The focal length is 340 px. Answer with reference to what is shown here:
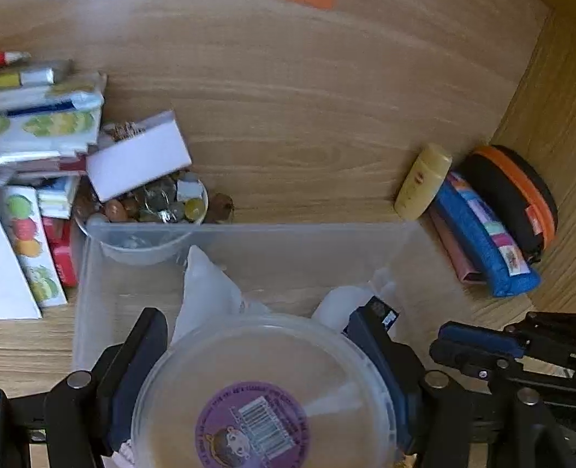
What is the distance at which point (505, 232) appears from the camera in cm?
33.8

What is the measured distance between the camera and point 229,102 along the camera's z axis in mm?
270

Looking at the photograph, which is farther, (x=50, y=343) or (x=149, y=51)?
(x=149, y=51)

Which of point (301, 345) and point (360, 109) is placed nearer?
point (301, 345)

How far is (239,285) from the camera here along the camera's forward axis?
0.872ft

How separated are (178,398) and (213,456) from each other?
0.018 m

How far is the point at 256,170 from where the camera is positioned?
0.330m

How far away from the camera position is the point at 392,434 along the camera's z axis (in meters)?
0.071

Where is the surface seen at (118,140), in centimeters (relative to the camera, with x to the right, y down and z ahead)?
(-11.3, -6.3, 19.9)

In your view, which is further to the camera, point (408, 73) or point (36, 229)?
point (408, 73)

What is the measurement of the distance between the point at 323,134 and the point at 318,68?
0.072 meters

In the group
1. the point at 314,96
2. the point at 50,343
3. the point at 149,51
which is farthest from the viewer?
the point at 314,96

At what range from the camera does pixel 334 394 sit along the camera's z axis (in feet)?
0.257

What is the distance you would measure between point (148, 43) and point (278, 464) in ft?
0.866

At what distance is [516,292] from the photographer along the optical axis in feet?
1.020

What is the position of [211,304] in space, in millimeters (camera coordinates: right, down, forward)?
(-42, 40, 180)

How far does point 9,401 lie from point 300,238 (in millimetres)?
203

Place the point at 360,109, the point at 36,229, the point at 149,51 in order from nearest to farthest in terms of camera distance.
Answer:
the point at 36,229
the point at 149,51
the point at 360,109

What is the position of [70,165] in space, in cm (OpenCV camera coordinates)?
(-12.3, -3.9, 15.9)

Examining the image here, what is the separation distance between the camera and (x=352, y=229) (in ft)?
0.818

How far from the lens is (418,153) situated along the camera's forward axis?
39.4 cm

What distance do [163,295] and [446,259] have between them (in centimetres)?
32.1

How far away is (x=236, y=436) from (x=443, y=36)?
375 mm
